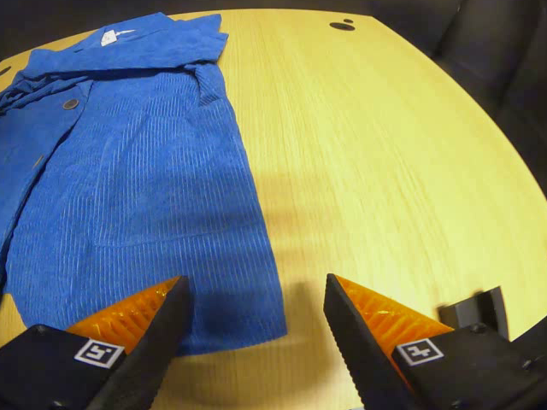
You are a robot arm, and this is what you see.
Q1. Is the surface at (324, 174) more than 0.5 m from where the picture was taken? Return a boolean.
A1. false

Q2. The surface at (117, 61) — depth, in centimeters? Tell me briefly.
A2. Measured from the camera, the surface at (117, 61) is 28.1 cm away.

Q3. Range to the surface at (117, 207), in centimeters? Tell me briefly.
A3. The surface at (117, 207) lies at roughly 18.0 cm from the camera.

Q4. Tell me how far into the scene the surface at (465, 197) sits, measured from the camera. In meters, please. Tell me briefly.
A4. The surface at (465, 197) is at a depth of 0.218 m.

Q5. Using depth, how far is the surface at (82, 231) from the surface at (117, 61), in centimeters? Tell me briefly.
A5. The surface at (82, 231) and the surface at (117, 61) are 28.4 cm apart.

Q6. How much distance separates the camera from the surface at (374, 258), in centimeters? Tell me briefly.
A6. Looking through the camera, the surface at (374, 258) is about 18.4 cm away.

